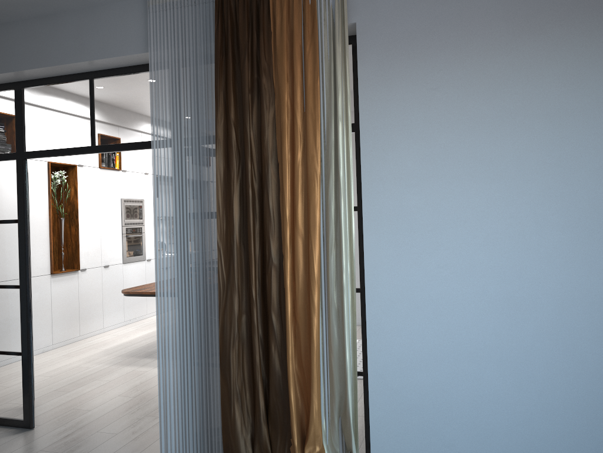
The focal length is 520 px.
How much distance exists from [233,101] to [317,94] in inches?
20.2

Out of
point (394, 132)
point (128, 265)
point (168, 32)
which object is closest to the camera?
point (394, 132)

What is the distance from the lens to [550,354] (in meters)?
2.76

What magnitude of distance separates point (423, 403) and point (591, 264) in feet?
3.85

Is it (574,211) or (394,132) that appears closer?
(574,211)

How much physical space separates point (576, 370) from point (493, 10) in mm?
1963

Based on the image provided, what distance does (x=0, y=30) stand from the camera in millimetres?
3862

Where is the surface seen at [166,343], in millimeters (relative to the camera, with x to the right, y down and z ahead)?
(-875, 846, 3382)

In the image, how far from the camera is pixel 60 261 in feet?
23.6

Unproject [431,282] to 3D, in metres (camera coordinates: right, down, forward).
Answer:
(0.73, 0.39, 2.94)

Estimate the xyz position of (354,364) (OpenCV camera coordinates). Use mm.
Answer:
(304, 871, 3008)

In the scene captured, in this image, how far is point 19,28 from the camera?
3.81 m

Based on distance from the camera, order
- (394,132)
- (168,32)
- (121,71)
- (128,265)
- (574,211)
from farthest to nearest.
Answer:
(128,265)
(121,71)
(168,32)
(394,132)
(574,211)

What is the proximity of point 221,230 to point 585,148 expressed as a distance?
2.04 m

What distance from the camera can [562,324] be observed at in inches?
108

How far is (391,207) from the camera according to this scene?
3.01 meters

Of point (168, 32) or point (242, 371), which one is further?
point (168, 32)

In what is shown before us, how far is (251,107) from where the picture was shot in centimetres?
317

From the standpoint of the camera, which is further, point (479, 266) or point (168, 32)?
point (168, 32)

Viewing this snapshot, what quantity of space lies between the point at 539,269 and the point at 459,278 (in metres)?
0.41

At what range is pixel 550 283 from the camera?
2760 mm

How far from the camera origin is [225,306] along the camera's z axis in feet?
10.2

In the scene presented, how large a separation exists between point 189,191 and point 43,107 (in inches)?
63.0
